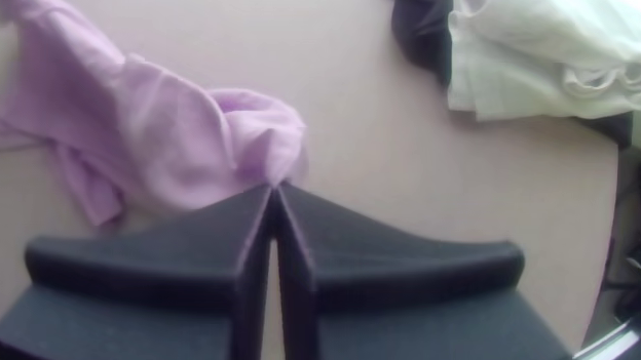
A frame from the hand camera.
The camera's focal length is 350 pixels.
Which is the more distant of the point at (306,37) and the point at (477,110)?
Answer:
the point at (306,37)
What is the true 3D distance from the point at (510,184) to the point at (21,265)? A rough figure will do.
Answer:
approx. 58 centimeters
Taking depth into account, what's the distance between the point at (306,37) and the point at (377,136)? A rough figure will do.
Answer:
approx. 13 centimeters
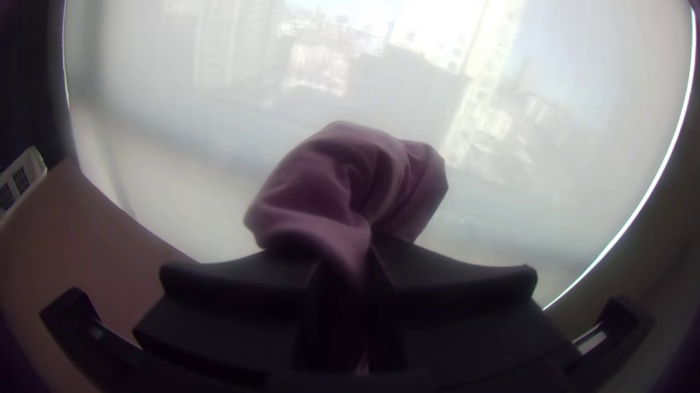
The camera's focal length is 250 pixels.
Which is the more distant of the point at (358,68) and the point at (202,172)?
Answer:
the point at (202,172)
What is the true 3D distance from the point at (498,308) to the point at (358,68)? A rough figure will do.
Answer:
approx. 28 centimeters
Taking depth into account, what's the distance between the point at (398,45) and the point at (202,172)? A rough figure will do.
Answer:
approx. 41 centimeters
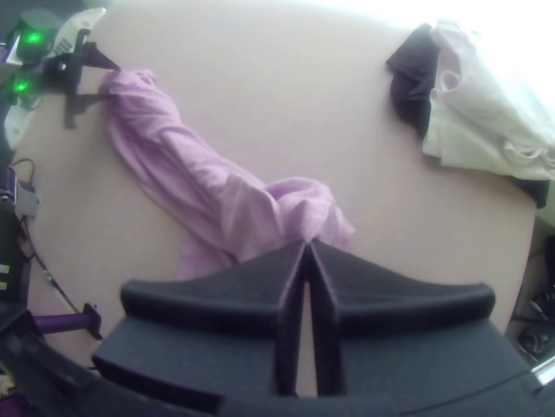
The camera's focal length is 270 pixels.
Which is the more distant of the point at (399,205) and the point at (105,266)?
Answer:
the point at (105,266)
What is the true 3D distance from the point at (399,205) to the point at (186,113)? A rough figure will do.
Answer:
approx. 35 centimeters
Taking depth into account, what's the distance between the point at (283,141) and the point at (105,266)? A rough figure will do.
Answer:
approx. 35 centimeters
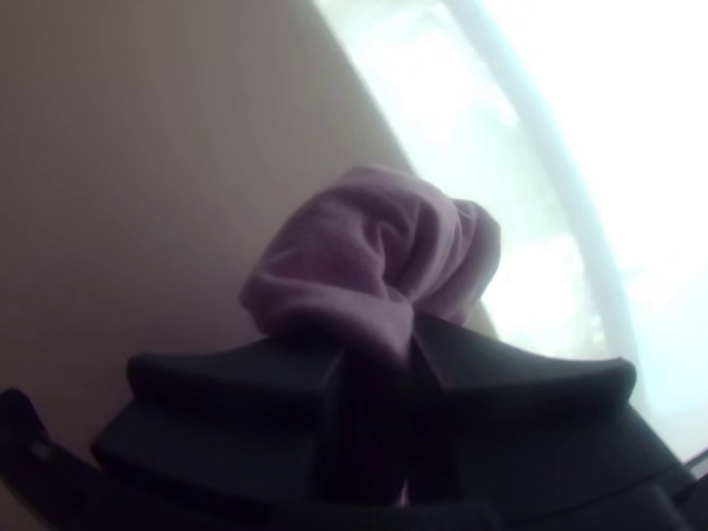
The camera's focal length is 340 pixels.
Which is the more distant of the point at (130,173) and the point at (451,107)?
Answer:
the point at (451,107)
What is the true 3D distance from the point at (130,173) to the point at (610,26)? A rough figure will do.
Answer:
approx. 54 centimeters
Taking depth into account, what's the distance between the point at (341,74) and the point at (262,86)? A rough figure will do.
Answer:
approx. 13 centimeters
